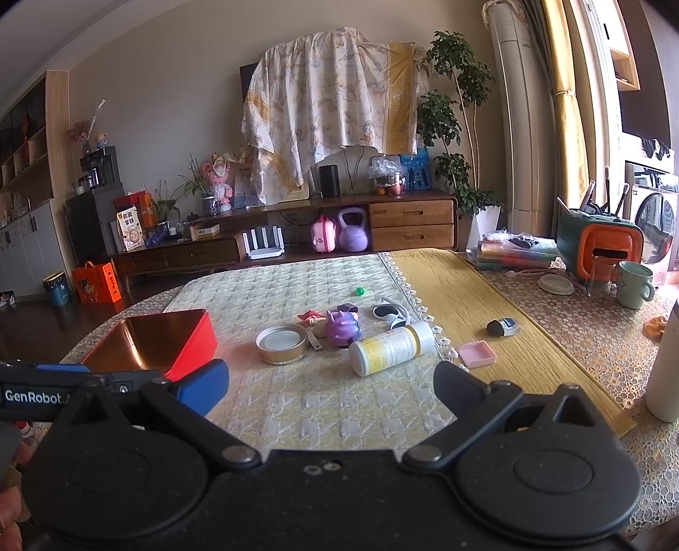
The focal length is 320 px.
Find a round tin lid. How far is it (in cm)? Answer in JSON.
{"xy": [283, 343], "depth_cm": 45.2}
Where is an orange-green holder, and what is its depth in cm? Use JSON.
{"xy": [598, 246], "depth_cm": 47.2}
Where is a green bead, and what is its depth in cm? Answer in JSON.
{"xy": [361, 290], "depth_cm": 60.3}
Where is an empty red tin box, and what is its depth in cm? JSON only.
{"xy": [170, 339], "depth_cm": 49.4}
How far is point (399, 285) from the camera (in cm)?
63.0
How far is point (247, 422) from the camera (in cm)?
32.9
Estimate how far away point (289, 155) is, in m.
1.87
